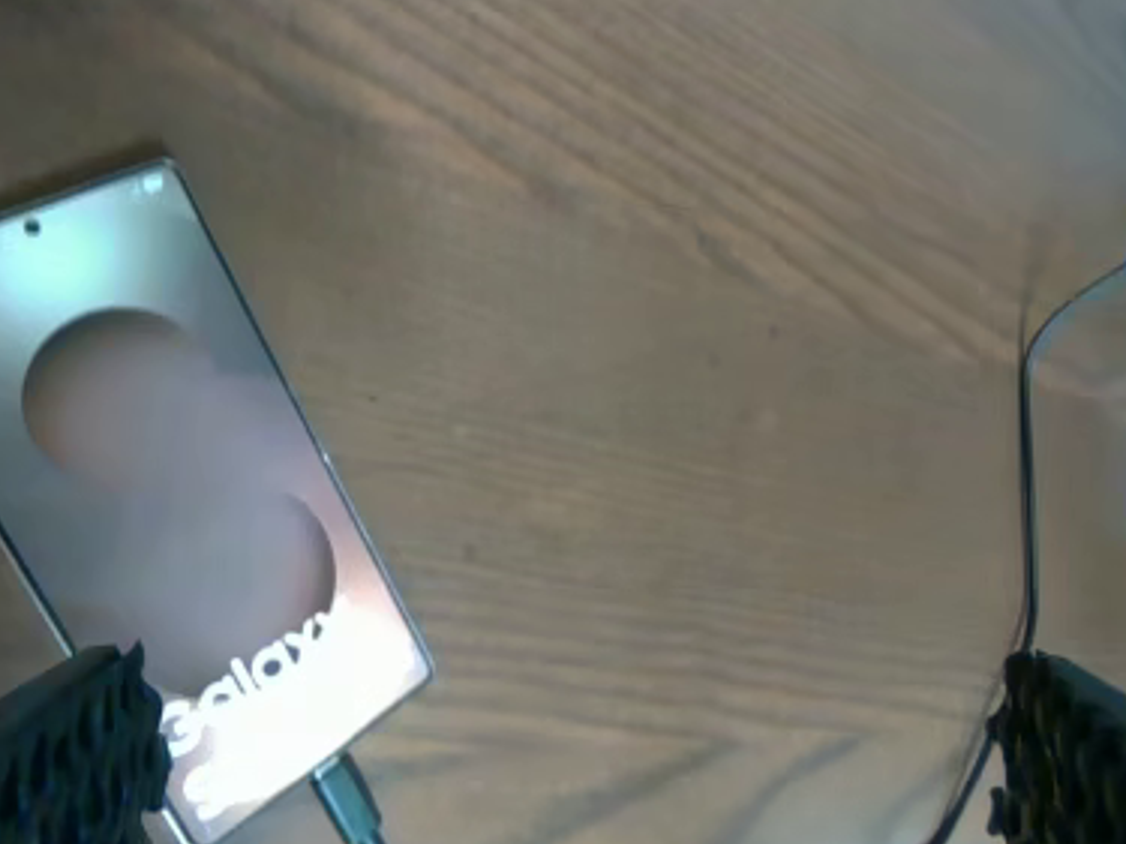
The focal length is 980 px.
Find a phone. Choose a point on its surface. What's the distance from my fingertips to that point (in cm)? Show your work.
Where the fingertips would meet: at (592, 707), depth ≈ 9.5 cm
Phone: at (64, 325), depth ≈ 23.2 cm
Ahead = object depth - fingertip depth = 23.2 - 9.5 = 13.7 cm
Right of the fingertips ≈ -12.8 cm
Down from the fingertips ≈ -4.2 cm
Straight-line distance = √(ahead² + right² + down²) = √(13.7² + (-12.8)² + (-4.2)²) = 19.2 cm
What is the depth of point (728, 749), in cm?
36.7
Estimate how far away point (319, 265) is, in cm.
28.3
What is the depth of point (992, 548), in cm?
49.8
